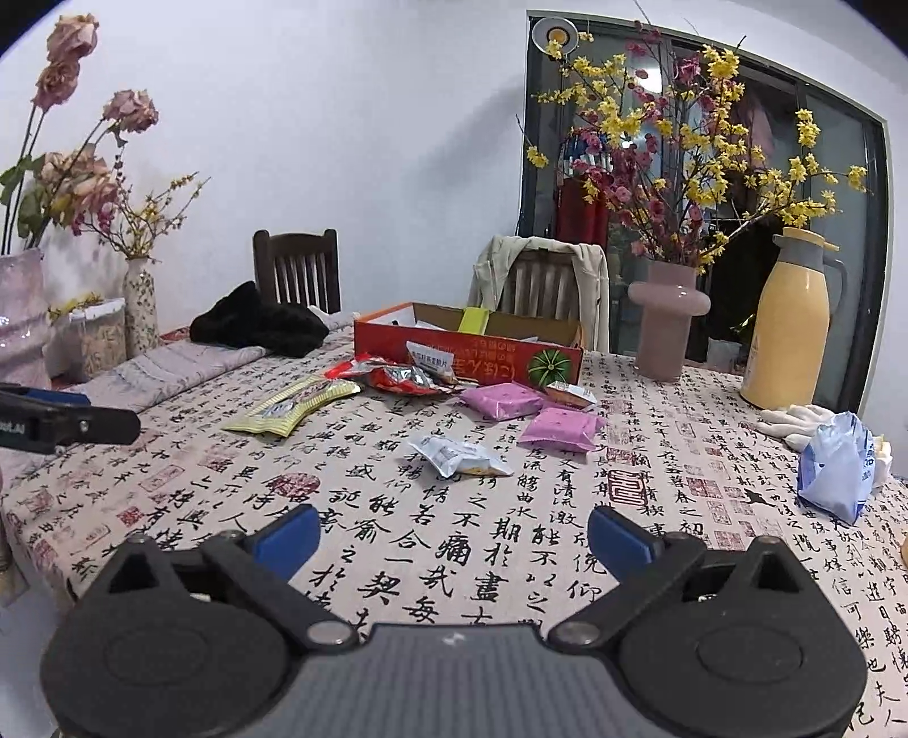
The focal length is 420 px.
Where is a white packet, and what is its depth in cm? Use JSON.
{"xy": [452, 457], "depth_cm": 33.1}
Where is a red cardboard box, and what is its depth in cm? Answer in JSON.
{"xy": [496, 357], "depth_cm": 54.1}
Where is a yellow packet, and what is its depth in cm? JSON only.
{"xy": [298, 401], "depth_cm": 41.9}
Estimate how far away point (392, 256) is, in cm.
191.1
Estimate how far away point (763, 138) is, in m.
1.693
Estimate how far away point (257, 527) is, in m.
0.263
